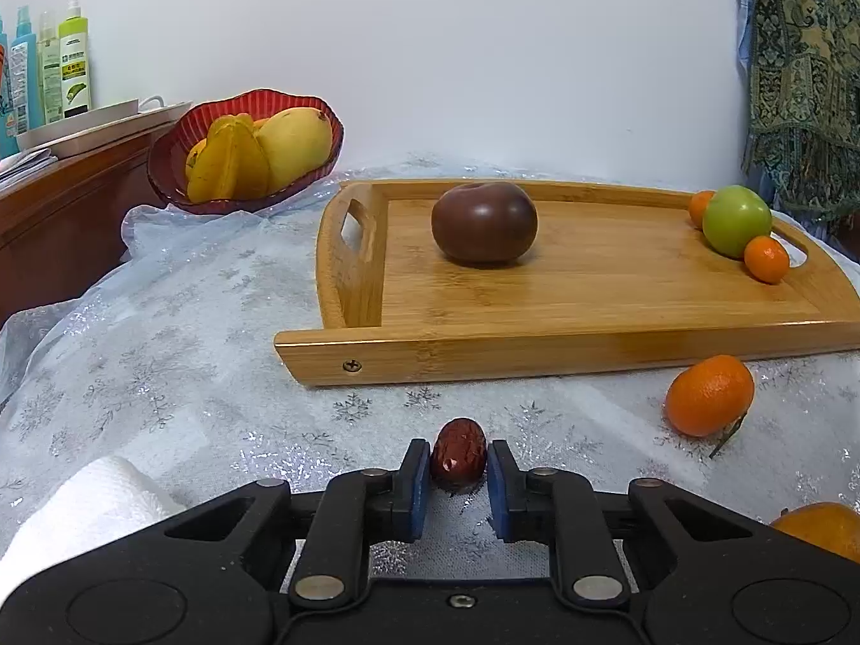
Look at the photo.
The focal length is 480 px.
(1) The dark purple fruit at (486,222) doesn't move. Which way, right or left, does the wooden tray at (617,285) need to travel in the image to reach it?
Solution: Left.
(2) Taking the dark purple fruit at (486,222) as the fixed target, in which direction, right or left, must the patterned cloth at (815,59) travel within the frame?
Solution: Left.
(3) In the image, should the patterned cloth at (815,59) move up or down to reach the dark purple fruit at (486,222)?
Solution: Down.
(4) To reach the dark purple fruit at (486,222), which is stationary, would the patterned cloth at (815,59) move closer to the camera or farther from the camera?
Solution: Closer.
(5) Does the dark purple fruit at (486,222) measure more than 10 cm in width?
Solution: No.
